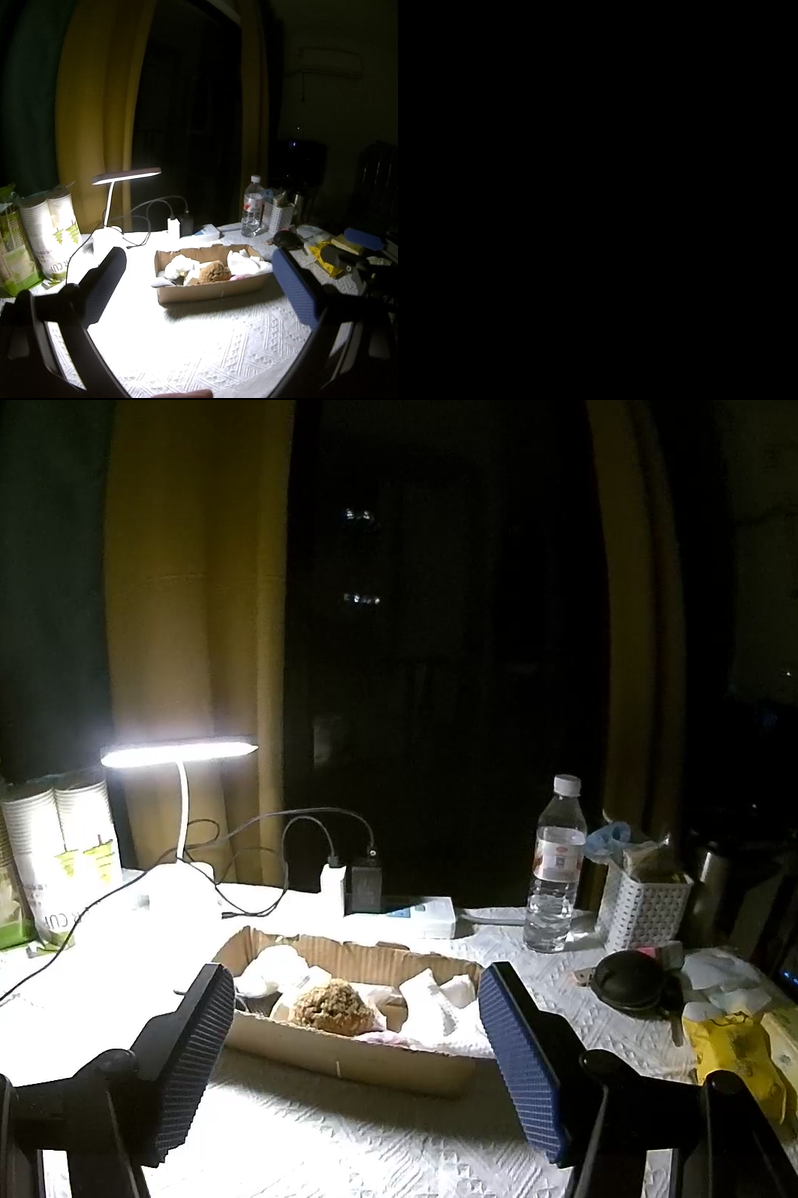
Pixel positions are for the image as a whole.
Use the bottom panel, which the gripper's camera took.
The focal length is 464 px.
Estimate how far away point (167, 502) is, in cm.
50.3
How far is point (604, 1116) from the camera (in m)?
0.064
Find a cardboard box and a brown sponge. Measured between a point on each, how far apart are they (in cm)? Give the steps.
Cardboard box: at (348, 1051), depth ≈ 35.0 cm
Brown sponge: at (333, 1006), depth ≈ 37.1 cm
Offset in the image plane ≈ 3.5 cm
Depth offset = 37.1 - 35.0 = 2.1 cm
Straight-line distance = √(offset in the image plane² + depth offset²) = √(3.5² + 2.1²) = 4.1 cm
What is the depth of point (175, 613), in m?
0.589
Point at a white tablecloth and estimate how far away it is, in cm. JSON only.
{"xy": [363, 1197], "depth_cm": 26.7}
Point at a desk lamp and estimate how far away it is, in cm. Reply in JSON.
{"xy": [179, 751], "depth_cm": 42.0}
